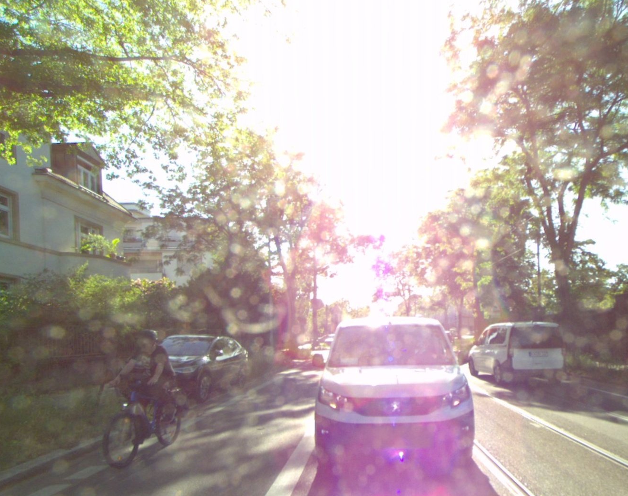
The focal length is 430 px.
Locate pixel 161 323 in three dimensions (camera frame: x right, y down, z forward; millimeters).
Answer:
(-7352, 3912, 22986)

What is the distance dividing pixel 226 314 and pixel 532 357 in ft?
69.3

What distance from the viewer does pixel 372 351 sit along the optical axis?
632 cm

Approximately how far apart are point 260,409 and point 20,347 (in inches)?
233

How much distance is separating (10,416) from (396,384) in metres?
5.29

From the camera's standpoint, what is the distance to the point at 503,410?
8.02m

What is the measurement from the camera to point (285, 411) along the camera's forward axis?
30.5 ft

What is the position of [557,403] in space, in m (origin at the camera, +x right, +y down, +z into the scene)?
(5.60, 3.46, 8.70)

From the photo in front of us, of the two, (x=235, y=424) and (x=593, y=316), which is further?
(x=593, y=316)

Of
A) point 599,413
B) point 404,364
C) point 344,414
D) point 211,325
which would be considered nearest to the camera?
point 344,414

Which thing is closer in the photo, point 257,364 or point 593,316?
point 257,364

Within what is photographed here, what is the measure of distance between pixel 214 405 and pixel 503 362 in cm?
760

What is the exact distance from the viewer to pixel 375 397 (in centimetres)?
419

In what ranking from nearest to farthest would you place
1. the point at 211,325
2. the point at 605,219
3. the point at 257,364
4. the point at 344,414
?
the point at 344,414 < the point at 257,364 < the point at 605,219 < the point at 211,325

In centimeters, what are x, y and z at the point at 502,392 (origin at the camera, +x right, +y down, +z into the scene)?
(504, 378, 1046)

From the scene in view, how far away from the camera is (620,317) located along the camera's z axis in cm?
1562

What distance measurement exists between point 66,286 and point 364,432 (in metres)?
17.9

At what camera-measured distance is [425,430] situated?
3824mm

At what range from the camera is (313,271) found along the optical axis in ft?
136

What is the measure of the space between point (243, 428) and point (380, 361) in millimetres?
3179

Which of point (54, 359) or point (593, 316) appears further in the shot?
point (593, 316)

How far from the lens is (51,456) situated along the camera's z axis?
606 centimetres

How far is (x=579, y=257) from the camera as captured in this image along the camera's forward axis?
42.0 m
